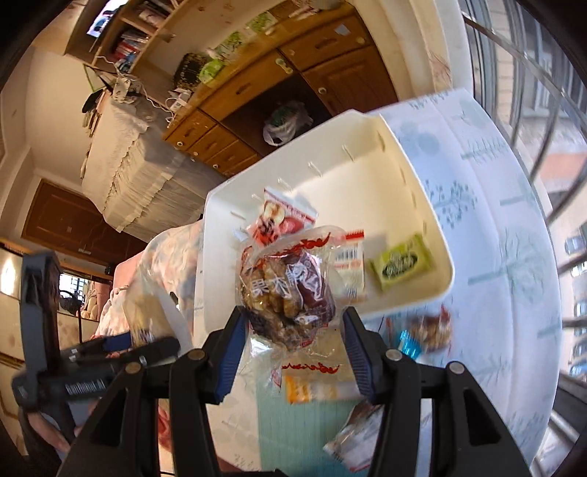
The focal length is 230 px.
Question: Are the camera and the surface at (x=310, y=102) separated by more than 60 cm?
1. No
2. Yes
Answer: 2

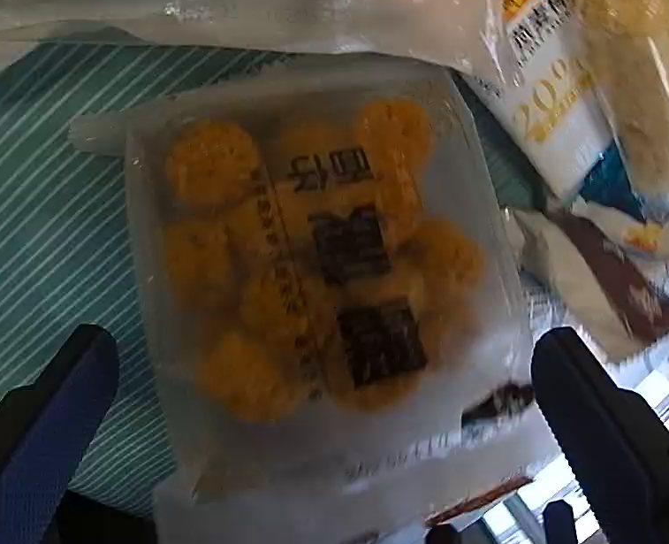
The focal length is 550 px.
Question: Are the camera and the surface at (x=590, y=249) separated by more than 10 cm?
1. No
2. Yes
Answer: 2

